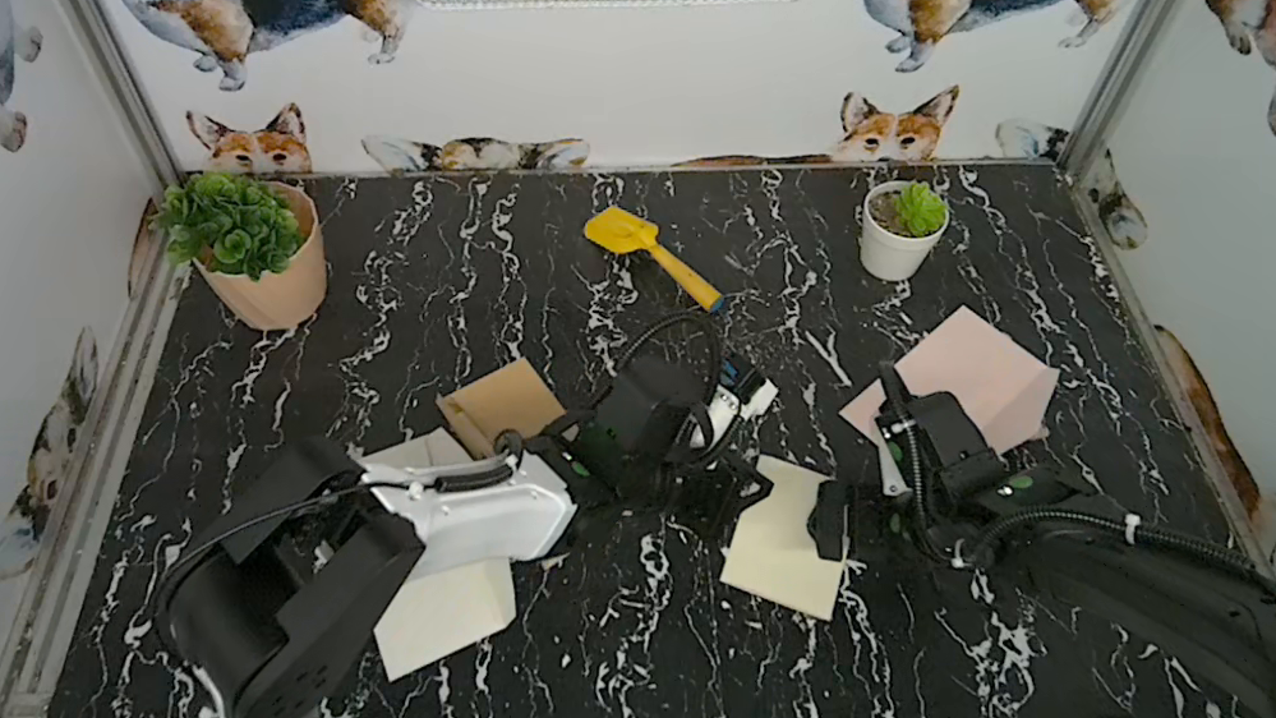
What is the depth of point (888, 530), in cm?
79.1
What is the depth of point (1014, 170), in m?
1.25
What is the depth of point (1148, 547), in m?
0.56
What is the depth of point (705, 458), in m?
0.75
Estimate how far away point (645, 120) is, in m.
1.23
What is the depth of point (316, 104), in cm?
120.5
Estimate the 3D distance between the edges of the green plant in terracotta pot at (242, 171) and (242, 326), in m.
0.17
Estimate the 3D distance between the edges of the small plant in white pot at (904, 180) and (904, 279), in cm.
12.1
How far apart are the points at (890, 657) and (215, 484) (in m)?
0.67
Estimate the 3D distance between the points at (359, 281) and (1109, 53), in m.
0.94
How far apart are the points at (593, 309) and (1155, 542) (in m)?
0.64
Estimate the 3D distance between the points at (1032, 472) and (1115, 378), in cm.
45.3
